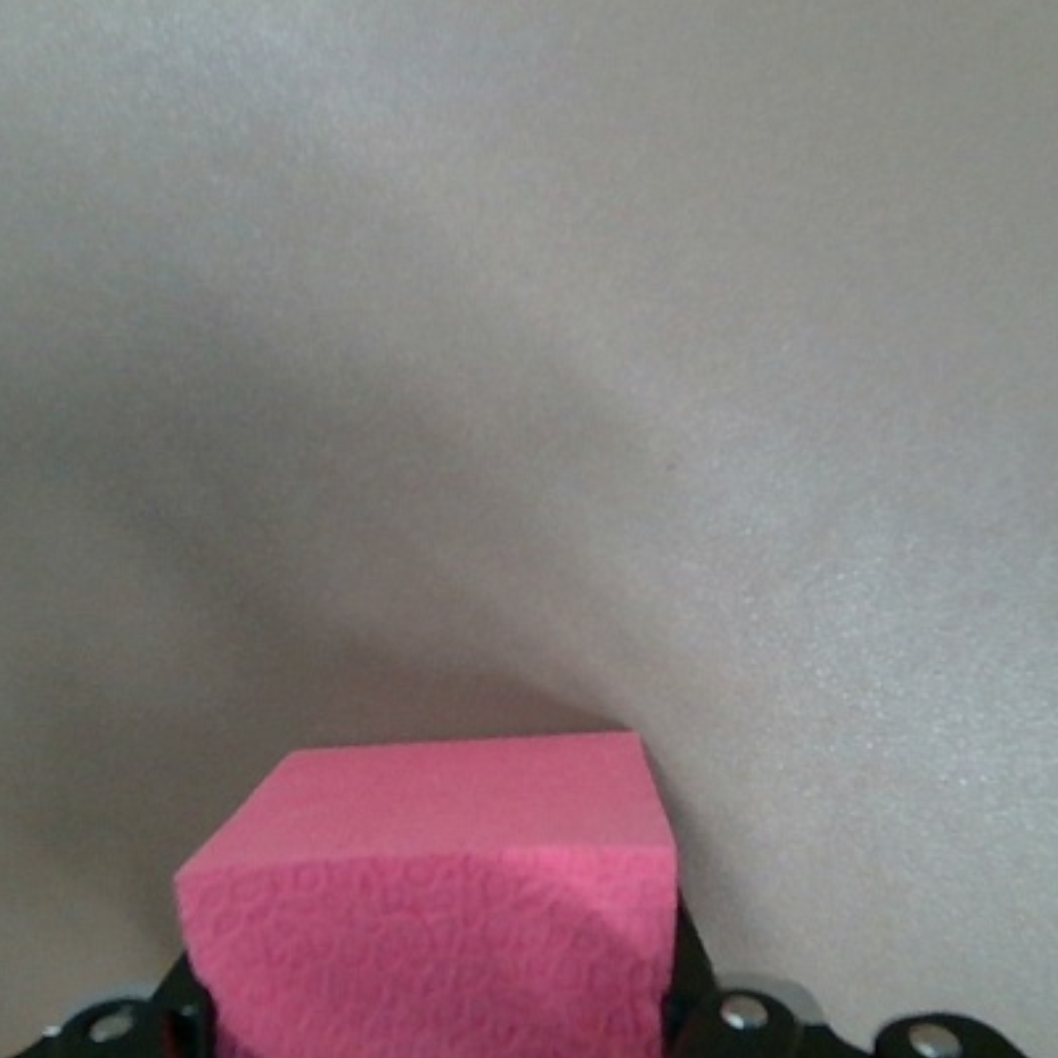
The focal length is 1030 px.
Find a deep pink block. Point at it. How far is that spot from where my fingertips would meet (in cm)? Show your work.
Where the fingertips would meet: at (457, 913), depth ≈ 16.4 cm
Deep pink block: at (427, 927), depth ≈ 11.5 cm
Forward = object depth - fingertip depth = 11.5 - 16.4 = -4.9 cm
Right of the fingertips ≈ 0.0 cm
Down from the fingertips ≈ -1.6 cm
Total distance = sqrt(forward^2 + right^2 + down^2) = sqrt((-4.9)^2 + 0.0^2 + (-1.6)^2) = 5.2 cm
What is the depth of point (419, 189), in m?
0.173
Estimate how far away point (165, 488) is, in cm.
17.6
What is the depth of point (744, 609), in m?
0.172
